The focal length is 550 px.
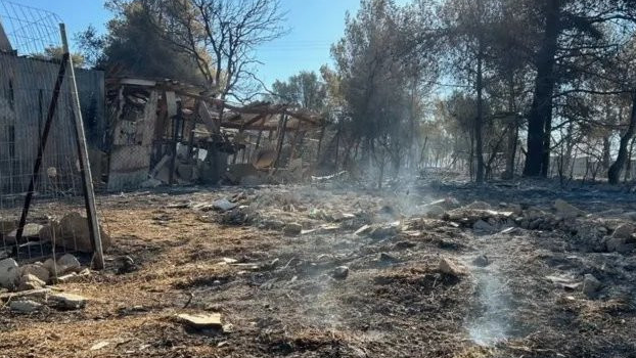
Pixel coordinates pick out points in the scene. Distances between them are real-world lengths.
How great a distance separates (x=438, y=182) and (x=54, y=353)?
572 inches

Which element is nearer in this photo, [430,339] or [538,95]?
[430,339]

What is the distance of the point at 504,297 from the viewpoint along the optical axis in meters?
4.49

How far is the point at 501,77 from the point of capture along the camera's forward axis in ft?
53.7

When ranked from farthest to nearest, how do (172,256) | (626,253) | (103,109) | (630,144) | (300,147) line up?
1. (300,147)
2. (630,144)
3. (103,109)
4. (172,256)
5. (626,253)

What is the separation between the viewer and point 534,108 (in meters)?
16.6

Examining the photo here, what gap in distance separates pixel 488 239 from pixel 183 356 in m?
4.42

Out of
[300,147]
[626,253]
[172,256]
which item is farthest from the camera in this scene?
[300,147]

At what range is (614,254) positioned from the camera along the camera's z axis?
5758mm

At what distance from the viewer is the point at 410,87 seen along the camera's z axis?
2133 centimetres

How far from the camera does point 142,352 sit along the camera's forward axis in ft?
11.3

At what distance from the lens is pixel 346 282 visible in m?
5.10

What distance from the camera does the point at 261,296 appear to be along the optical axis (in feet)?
16.0

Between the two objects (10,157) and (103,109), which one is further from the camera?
(103,109)

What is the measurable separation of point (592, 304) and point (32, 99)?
19.7 feet

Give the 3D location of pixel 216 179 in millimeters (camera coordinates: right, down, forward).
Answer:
(-3218, 33, 18263)

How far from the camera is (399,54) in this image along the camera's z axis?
58.7 feet

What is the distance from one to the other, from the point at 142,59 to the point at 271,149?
36.1ft

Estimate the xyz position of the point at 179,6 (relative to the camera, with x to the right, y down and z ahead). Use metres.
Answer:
(-6.93, -8.71, 29.61)

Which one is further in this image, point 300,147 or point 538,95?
point 300,147

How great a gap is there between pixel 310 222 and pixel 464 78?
10.3 m

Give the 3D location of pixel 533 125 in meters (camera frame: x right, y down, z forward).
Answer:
(7.01, -1.77, 17.50)

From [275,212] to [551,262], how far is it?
17.3ft
